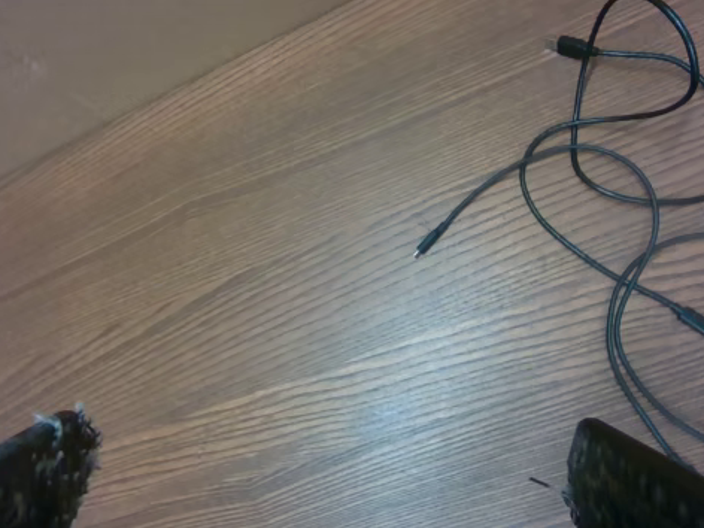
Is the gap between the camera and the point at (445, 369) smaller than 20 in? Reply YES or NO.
YES
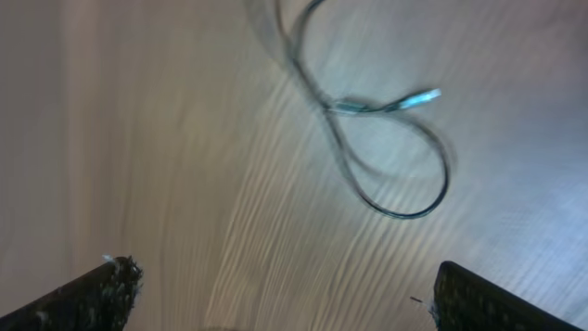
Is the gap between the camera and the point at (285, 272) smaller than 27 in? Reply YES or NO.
YES
